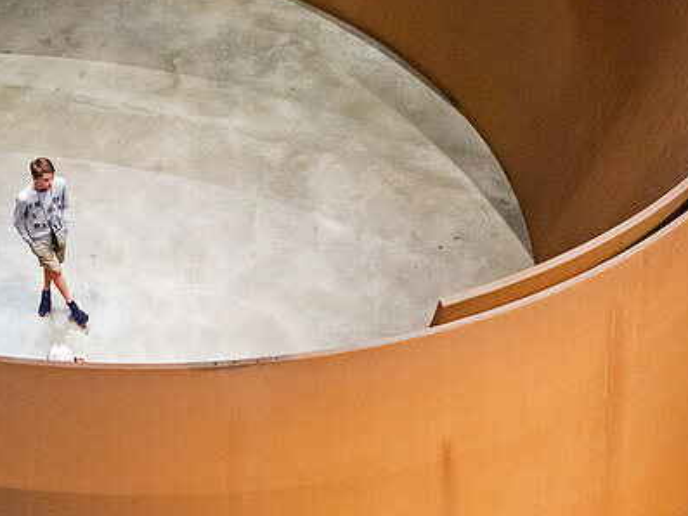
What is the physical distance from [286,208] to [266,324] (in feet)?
3.37

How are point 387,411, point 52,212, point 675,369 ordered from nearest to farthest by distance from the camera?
point 387,411 < point 675,369 < point 52,212

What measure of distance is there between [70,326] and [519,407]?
3592mm

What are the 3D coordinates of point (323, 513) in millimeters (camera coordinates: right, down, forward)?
(-77, 960, 5751)

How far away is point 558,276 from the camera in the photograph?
20.3ft

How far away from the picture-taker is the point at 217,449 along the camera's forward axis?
5480 mm

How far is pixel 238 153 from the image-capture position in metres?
10.0

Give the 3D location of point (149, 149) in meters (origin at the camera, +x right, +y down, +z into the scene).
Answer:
(-1.26, -0.70, 9.96)

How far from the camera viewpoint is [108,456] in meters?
5.43

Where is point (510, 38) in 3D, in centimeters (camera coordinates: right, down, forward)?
(102, -136, 989)

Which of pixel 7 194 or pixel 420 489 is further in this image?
pixel 7 194

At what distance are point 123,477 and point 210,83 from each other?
5.41 m

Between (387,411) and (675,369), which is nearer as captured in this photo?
(387,411)

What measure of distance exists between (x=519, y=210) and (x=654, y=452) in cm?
329

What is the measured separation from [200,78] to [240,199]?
1257mm

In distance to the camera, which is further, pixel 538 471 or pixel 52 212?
pixel 52 212

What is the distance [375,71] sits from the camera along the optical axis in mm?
10816

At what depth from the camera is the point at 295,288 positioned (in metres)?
9.18

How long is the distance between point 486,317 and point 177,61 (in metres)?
5.59

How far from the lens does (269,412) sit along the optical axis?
17.8 feet

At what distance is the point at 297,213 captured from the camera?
9.64m

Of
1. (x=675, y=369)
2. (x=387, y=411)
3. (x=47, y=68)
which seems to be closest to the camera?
(x=387, y=411)

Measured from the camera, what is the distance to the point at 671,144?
785 centimetres
